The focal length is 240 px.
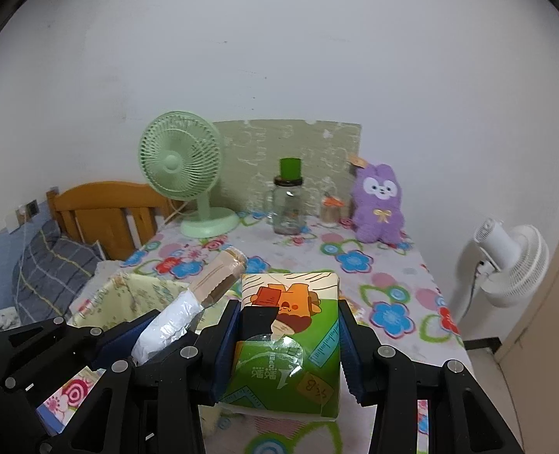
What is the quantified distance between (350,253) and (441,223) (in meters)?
0.40

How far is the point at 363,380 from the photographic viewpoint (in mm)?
63

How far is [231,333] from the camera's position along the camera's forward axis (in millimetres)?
92

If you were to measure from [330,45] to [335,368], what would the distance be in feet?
2.31

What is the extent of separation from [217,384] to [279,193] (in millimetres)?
519

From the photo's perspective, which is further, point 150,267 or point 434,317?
point 150,267

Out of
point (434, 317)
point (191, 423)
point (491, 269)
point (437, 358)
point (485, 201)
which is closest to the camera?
point (191, 423)

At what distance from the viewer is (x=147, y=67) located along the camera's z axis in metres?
0.58

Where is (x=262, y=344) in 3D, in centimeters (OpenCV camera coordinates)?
(-0.7, 4.8, 9.0)

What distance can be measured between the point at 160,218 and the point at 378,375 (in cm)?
88.7

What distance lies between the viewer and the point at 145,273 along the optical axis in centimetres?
45.6

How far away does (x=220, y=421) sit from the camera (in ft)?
0.65

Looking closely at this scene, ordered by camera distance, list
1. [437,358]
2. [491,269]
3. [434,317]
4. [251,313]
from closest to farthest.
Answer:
[251,313]
[437,358]
[434,317]
[491,269]

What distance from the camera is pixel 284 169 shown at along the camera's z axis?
550mm

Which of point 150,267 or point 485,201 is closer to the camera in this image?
point 150,267

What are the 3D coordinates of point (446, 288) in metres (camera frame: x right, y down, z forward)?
(0.655, 0.230, 0.744)

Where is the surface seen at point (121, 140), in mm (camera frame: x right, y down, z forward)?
(-585, -332, 701)

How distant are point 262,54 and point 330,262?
22.96 inches

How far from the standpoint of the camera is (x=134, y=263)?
48.9 centimetres

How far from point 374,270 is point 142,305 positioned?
0.44 meters

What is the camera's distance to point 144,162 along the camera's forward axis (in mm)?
494

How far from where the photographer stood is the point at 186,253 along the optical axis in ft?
1.74
